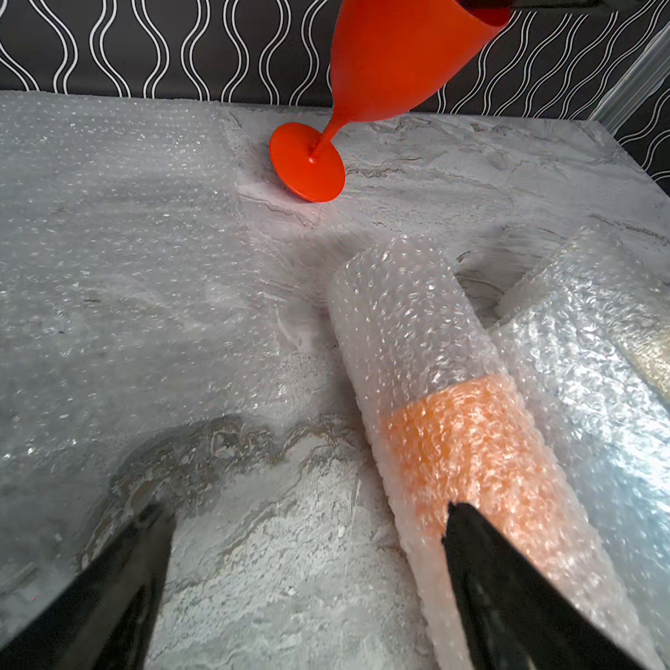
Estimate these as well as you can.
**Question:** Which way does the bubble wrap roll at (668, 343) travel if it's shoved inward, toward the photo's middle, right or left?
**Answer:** Left.

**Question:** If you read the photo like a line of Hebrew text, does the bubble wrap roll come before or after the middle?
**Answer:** Before.

